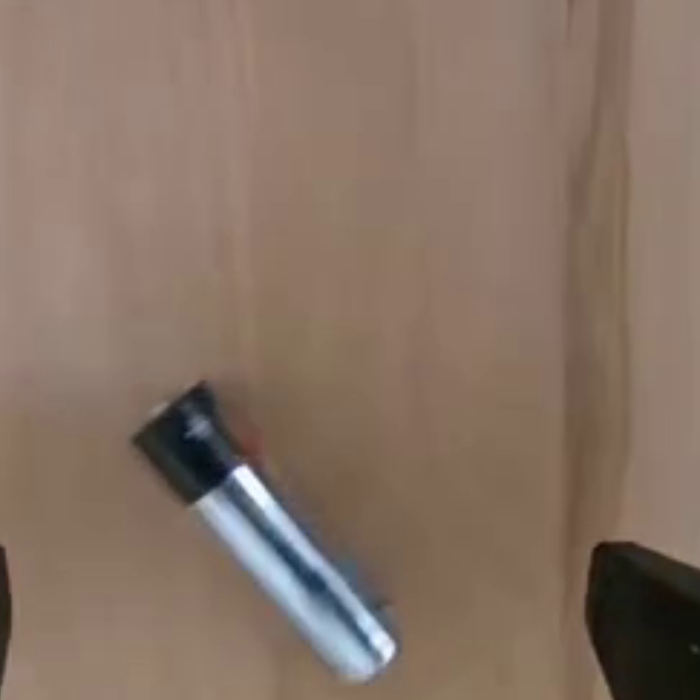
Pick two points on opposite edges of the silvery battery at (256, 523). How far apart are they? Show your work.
Real size ≈ 5.0 cm
Opposite edges: (164, 406), (376, 675)
Apparent size = √((376 − 164)² + (675 − 406)²) = 342 px
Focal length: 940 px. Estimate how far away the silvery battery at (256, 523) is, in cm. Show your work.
Distance from the camera = focal length × real size / apparent size = 940 × 5.0 / 342 = 13.7 cm
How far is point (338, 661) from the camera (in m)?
0.139
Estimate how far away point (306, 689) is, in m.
0.150
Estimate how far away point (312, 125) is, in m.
0.139
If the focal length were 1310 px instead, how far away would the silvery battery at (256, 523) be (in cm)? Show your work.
Distance from the camera = focal length × real size / apparent size = 1310 × 5.0 / 342 = 19.2 cm
